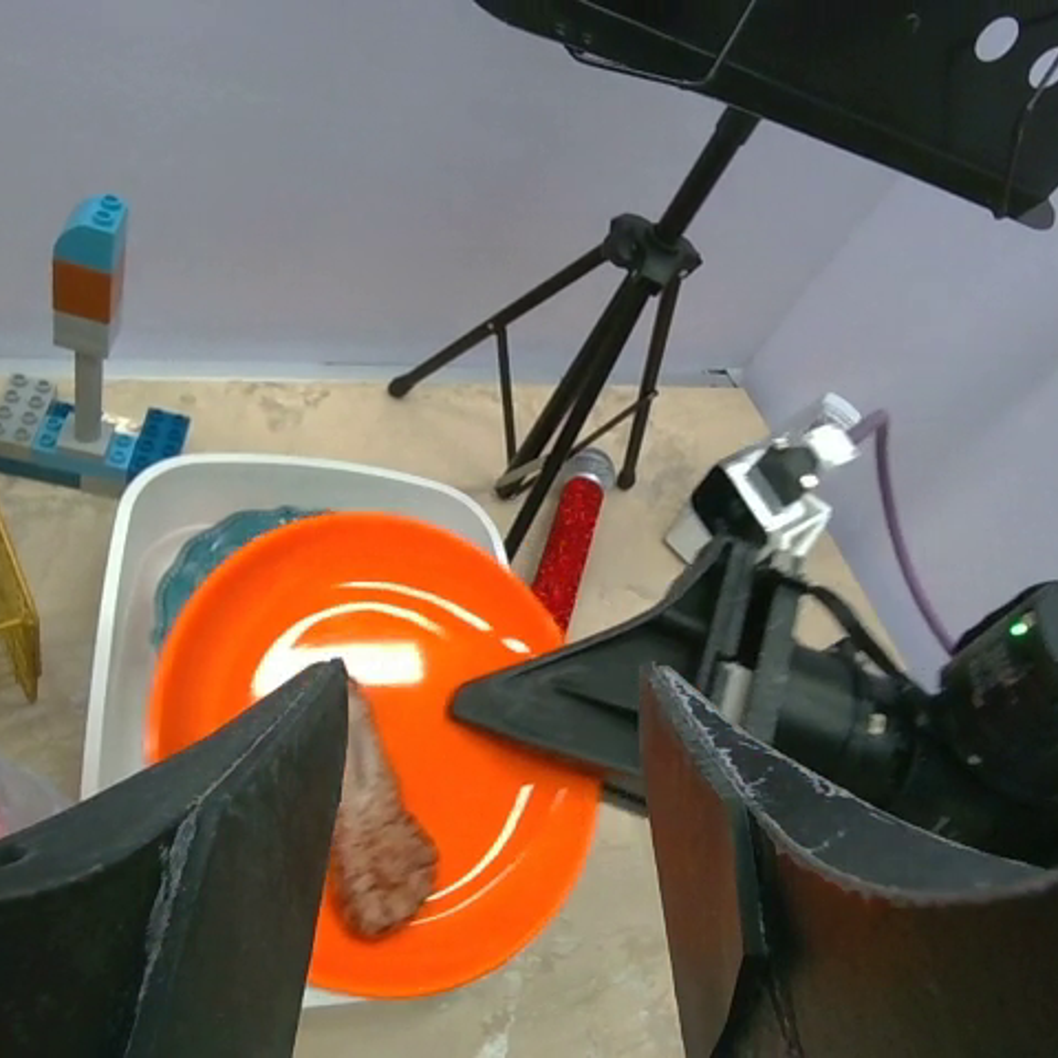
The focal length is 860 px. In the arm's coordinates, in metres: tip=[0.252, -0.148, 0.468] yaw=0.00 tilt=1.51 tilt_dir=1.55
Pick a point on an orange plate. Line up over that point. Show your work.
Orange plate: pixel (384, 594)
Where the gripper would land: (209, 1039)
Offset right in the image: about 0.004 m
Offset up in the image: about 0.098 m
Image right, in the arm's axes = (cos(yaw), sin(yaw)) = (cos(0.00), sin(0.00)) = (1.000, 0.000)
Image up, in the arm's axes = (-sin(yaw), cos(yaw)) = (0.000, 1.000)
Move = offset right * image right + offset up * image up = 0.004 * (1.000, 0.000) + 0.098 * (0.000, 1.000) = (0.004, 0.098) m
New position = tip + move = (0.252, -0.148) + (0.004, 0.098) = (0.256, -0.050) m
Length of the move = sqrt(0.004^2 + 0.098^2) = 0.098 m
Lined up before moving (within 0.02 m)? 0.098 >= 0.02, so no
